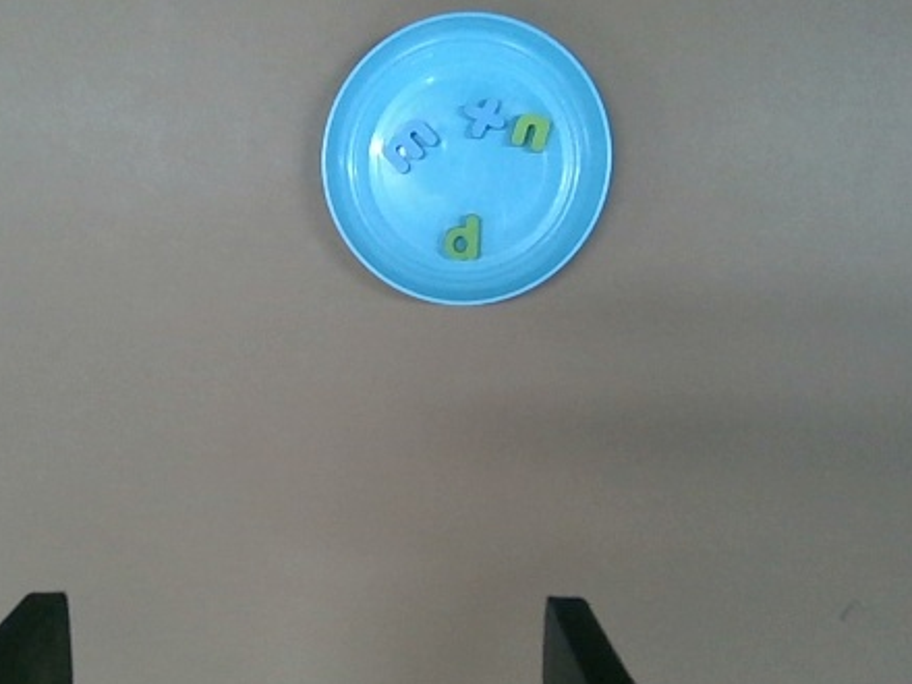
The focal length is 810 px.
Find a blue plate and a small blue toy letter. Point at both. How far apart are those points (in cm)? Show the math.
Blue plate: at (467, 144), depth: about 57.0 cm
Small blue toy letter: at (417, 133), depth: about 56.8 cm
Difference in the image plane: about 3.6 cm
Depth difference = 57.0 - 56.8 = 0.2 cm
Distance = sqrt(difference in the image plane^2 + depth difference^2) = sqrt(3.6^2 + 0.2^2) = 3.6 cm
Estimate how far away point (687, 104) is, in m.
0.561
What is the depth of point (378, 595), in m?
0.639
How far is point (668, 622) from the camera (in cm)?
62.8
